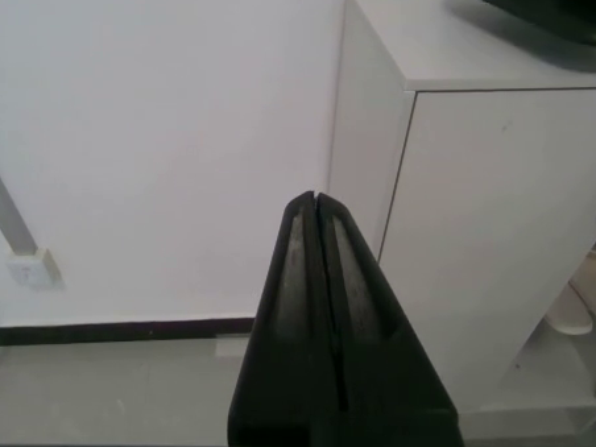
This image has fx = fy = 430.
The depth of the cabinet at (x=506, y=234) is 518 mm.
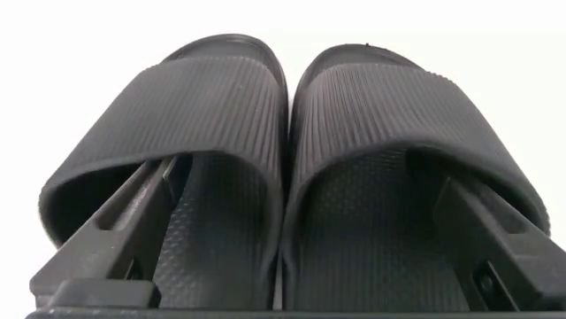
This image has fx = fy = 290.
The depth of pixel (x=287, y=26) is 234 mm.
